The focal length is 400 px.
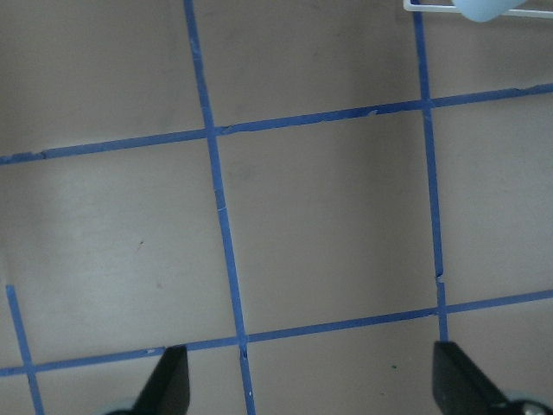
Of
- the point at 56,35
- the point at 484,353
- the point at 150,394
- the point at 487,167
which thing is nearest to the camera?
the point at 150,394

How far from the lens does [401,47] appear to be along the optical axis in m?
0.429

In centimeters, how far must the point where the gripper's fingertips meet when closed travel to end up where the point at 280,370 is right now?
33.9

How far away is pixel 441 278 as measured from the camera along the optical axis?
0.467 meters

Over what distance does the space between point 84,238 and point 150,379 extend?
1.190ft

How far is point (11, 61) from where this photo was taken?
40.9cm

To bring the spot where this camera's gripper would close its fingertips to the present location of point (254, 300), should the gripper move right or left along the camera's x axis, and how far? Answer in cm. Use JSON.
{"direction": "left", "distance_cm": 4.2}

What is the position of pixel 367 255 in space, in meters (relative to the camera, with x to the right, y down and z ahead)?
(0.099, 0.058, 0.458)

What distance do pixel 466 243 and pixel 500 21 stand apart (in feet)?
0.812

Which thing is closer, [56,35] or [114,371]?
[56,35]

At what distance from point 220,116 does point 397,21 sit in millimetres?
214

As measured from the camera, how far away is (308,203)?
17.56 inches

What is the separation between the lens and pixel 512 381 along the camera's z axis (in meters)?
0.491

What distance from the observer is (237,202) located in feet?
1.448

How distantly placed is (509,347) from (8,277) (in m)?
0.589

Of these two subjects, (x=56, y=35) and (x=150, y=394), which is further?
(x=56, y=35)

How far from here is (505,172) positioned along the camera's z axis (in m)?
0.454

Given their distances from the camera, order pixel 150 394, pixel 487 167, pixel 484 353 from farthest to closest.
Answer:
pixel 484 353 → pixel 487 167 → pixel 150 394

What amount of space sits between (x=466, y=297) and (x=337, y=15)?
35.2cm

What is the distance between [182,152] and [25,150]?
16.5 cm

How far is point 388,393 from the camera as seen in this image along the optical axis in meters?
0.483

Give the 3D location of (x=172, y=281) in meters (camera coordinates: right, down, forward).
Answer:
(-0.123, 0.086, 0.449)

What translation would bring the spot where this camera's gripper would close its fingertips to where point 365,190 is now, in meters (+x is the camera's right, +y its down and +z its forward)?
(0.084, -0.076, 0.288)

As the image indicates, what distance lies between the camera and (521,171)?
1.494ft

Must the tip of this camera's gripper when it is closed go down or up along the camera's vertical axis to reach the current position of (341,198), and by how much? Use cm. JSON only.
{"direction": "up", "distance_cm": 6.7}

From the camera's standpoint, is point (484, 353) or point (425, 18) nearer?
point (425, 18)

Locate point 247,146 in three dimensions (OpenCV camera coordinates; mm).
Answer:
(-37, -64, 434)
